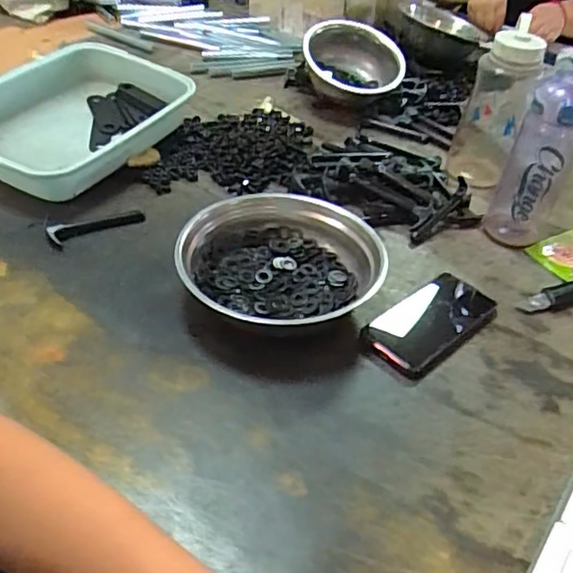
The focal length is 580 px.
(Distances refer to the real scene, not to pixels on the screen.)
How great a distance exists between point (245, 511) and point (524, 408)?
0.30 metres

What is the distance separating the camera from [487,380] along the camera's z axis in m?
0.59

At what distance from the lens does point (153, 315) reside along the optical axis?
0.62m

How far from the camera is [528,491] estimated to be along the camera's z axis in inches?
19.76

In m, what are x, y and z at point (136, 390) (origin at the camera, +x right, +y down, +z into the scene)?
(-0.143, 0.100, 0.543)

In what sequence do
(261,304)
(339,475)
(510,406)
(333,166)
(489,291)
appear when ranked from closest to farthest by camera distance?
(339,475) → (510,406) → (261,304) → (489,291) → (333,166)

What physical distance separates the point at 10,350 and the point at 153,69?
536 mm

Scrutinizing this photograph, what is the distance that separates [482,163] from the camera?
92.8cm

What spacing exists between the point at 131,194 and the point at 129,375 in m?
0.32

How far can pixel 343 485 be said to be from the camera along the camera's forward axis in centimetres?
48.9

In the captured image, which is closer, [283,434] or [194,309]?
[283,434]

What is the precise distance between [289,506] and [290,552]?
40mm

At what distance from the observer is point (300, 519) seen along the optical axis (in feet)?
1.52

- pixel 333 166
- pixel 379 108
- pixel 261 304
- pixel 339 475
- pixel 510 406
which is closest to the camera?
pixel 339 475

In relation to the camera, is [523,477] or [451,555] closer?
[451,555]

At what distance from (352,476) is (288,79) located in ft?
2.71

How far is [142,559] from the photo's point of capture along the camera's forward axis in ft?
1.11

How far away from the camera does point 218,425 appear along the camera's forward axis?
0.52 meters

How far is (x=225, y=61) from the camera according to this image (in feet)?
3.78

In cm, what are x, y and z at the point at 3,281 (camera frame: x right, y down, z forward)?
(-31.4, -0.4, 63.5)

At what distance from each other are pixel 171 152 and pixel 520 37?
0.50 metres

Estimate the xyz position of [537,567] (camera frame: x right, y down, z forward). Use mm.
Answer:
(196, 221, 444)

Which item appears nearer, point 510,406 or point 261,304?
point 510,406
